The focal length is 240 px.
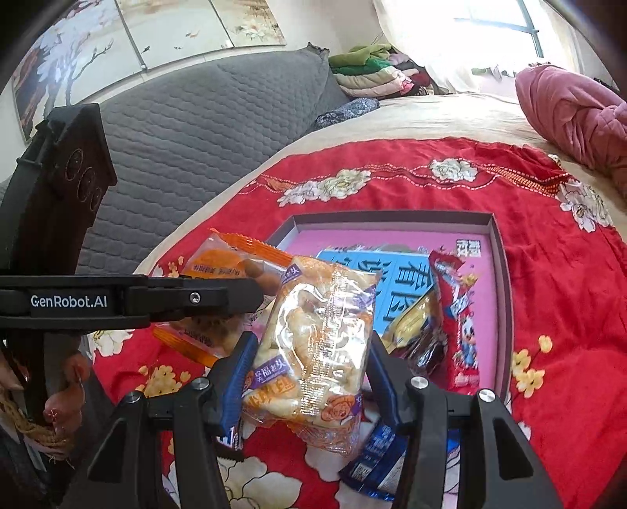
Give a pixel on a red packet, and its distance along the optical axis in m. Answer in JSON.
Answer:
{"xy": [459, 313], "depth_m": 0.146}

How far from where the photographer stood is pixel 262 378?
88mm

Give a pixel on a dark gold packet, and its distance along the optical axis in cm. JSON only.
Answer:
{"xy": [417, 330], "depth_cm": 17.3}

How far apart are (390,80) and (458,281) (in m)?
1.82

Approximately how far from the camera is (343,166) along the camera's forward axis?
520 mm

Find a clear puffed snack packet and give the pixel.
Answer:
[318,345]

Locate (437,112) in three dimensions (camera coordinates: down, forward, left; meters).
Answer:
(-0.678, 0.737, -0.531)

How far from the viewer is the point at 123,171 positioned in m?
0.52

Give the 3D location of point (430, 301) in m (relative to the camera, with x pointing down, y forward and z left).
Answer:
(0.023, 0.184, -0.101)

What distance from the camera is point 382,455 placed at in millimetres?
119

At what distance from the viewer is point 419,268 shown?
247mm

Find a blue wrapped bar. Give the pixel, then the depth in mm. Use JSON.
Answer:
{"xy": [376, 454], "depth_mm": 121}

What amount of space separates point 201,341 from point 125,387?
0.27 metres

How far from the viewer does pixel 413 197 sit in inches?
13.23

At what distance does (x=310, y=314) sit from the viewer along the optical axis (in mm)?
101

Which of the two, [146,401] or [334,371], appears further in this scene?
[334,371]

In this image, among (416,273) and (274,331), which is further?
(416,273)

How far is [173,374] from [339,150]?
0.64m

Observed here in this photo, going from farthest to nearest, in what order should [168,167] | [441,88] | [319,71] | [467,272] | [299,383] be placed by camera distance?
[441,88]
[319,71]
[168,167]
[467,272]
[299,383]

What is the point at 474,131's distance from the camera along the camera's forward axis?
491mm

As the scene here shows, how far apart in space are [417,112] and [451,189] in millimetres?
781
